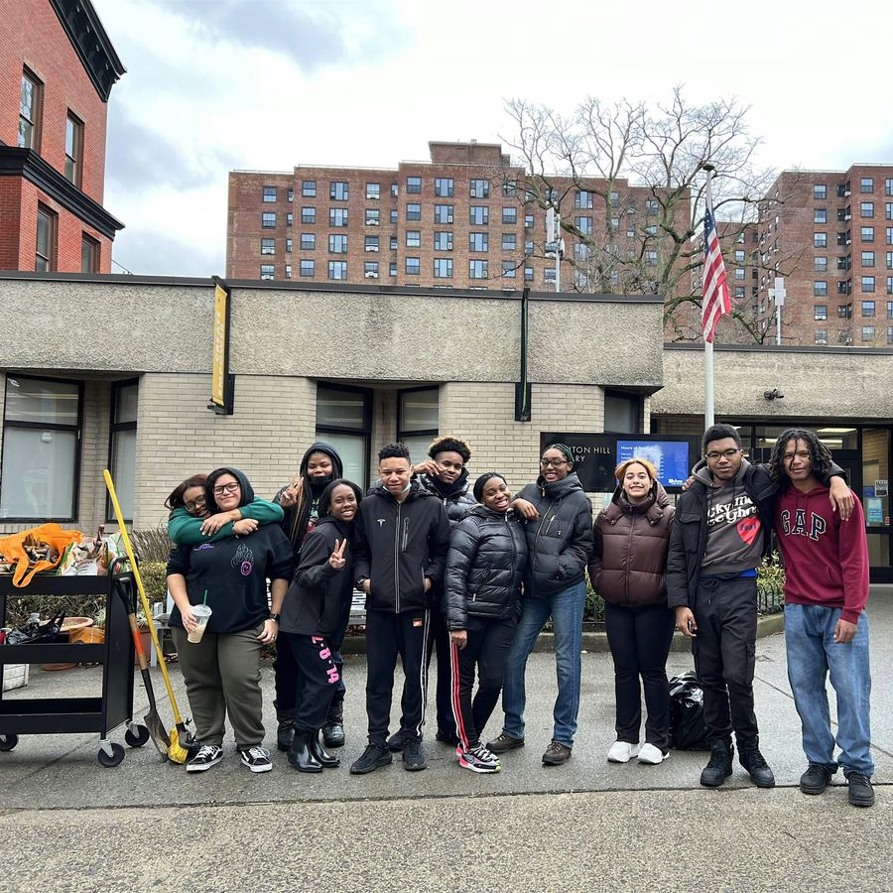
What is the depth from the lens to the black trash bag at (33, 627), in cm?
539.8
